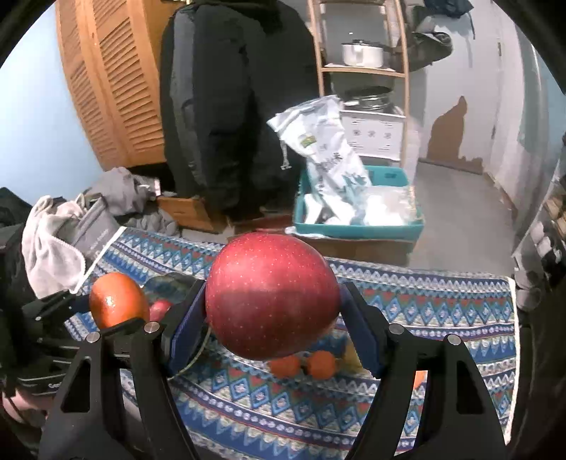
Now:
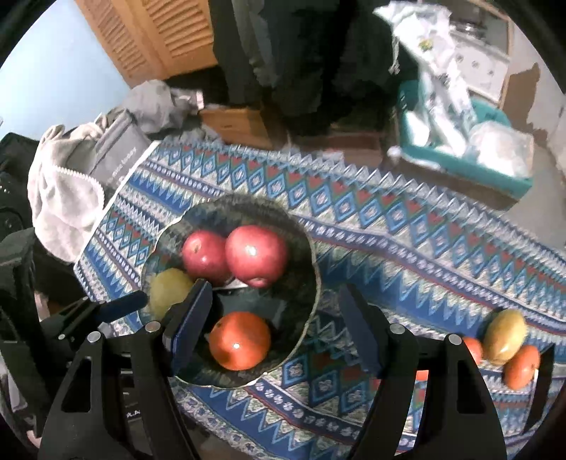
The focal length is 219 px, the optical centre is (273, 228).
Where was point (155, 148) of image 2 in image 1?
[122, 232]
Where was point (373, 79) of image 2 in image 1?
[277, 173]
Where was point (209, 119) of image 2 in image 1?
[164, 205]
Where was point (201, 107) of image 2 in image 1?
[158, 194]
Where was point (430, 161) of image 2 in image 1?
[315, 233]
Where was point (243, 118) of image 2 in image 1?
[190, 206]
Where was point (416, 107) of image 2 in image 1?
[311, 190]
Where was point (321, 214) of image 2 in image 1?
hidden
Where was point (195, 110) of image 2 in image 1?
[154, 197]
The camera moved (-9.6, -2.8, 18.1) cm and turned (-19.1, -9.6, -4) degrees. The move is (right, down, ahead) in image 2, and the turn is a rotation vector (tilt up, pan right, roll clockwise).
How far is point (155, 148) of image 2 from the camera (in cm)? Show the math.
Match in image 1: (122, 232)
Lens distortion: too large to triangulate
Depth ≈ 46.3 cm
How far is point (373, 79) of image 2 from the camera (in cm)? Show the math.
Match in image 1: (277, 173)
Lens distortion: too large to triangulate
Depth ≈ 37.2 cm
